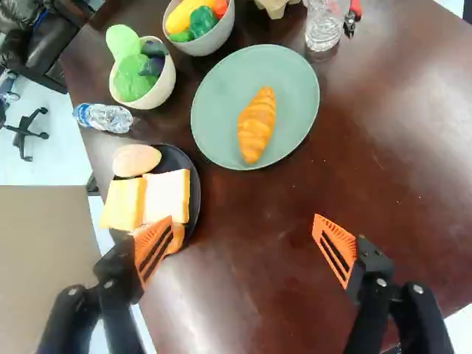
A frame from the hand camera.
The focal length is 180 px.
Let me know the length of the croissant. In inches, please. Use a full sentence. Judging from the image, the croissant is about 5.1 in long.
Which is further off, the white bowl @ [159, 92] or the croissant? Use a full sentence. Ranking the white bowl @ [159, 92] and the croissant by depth, the farther comes out as the white bowl.
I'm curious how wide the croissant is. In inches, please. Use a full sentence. The width of the croissant is 2.4 in.
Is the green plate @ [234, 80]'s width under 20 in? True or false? true
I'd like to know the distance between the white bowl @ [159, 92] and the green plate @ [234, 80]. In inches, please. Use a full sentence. The vector from the white bowl @ [159, 92] to the green plate @ [234, 80] has a length of 6.6 in.
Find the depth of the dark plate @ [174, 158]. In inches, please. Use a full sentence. The dark plate @ [174, 158] appears at a camera distance of 15.2 in.
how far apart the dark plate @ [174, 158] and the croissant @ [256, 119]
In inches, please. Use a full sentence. The 3D distance between the dark plate @ [174, 158] and the croissant @ [256, 119] comes to 7.9 in.
